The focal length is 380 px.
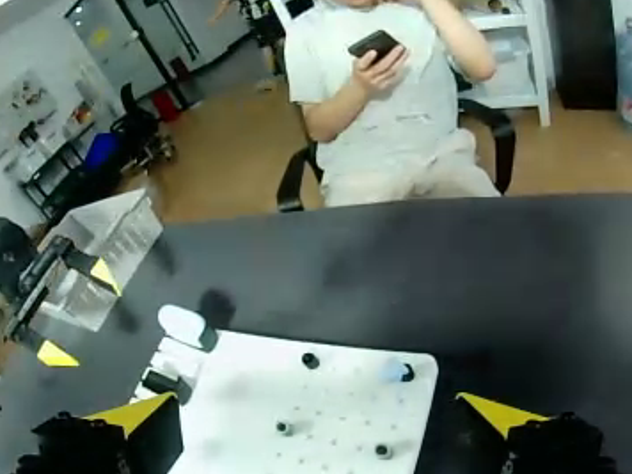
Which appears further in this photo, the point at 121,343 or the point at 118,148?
the point at 118,148

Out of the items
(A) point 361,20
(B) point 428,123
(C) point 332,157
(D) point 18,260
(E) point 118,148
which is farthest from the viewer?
(E) point 118,148

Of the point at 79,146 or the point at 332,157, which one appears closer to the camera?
the point at 332,157

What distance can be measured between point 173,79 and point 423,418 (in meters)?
5.02

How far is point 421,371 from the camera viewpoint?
254 mm

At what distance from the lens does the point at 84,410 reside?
37.5 cm

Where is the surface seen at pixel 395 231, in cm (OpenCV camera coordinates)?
(8.1, -0.6, 38.1)

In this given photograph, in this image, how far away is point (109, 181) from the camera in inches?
119.54

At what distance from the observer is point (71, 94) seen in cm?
378.4

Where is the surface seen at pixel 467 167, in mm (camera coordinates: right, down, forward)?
(309, -147, 722)

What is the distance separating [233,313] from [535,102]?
1.84 m

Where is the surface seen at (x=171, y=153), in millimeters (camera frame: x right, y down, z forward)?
(-1319, -781, 3215)

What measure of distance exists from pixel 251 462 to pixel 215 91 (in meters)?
4.77

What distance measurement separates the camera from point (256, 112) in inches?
124.55

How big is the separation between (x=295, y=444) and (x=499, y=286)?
0.681 ft

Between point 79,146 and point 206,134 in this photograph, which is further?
point 79,146

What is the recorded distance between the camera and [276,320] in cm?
36.0

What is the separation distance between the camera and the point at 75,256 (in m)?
0.37

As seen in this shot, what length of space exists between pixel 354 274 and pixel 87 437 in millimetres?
314

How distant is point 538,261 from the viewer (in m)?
0.28

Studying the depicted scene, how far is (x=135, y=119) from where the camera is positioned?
3292 mm

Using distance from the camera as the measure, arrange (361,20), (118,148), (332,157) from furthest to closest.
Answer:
(118,148)
(332,157)
(361,20)

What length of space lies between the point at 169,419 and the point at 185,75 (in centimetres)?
507.6
